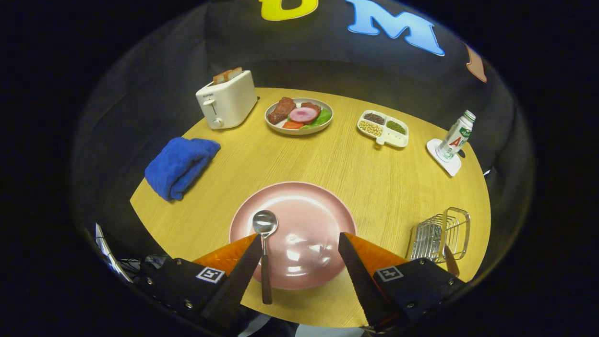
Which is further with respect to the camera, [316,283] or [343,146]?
[343,146]

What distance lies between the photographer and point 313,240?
0.222 m

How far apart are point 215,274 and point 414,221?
32.8cm

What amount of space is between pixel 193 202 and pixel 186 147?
0.477ft

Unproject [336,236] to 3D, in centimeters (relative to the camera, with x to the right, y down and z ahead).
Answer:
(5.8, 12.3, 22.2)

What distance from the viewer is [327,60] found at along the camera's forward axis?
493 millimetres

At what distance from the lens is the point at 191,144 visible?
1.027 feet

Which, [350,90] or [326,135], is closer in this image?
[326,135]

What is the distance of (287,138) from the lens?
40.4cm

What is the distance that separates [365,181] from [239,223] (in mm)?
258

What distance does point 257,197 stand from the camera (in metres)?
0.255

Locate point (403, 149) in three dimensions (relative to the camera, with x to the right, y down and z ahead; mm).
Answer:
(291, -67, 369)

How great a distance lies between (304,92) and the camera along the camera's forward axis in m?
0.643

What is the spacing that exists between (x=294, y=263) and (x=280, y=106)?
1.548 ft

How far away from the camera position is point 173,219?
0.248m

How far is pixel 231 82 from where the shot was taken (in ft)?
1.136

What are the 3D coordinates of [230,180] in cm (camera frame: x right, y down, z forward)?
(-15.0, 2.8, 31.6)

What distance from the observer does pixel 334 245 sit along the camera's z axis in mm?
213

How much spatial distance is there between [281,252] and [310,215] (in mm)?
84

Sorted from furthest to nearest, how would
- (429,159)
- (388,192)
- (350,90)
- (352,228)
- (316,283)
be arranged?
(350,90) → (429,159) → (388,192) → (352,228) → (316,283)

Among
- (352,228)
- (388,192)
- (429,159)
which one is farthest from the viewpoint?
(429,159)

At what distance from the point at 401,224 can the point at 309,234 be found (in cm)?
17.5

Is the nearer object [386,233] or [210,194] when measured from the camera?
[386,233]
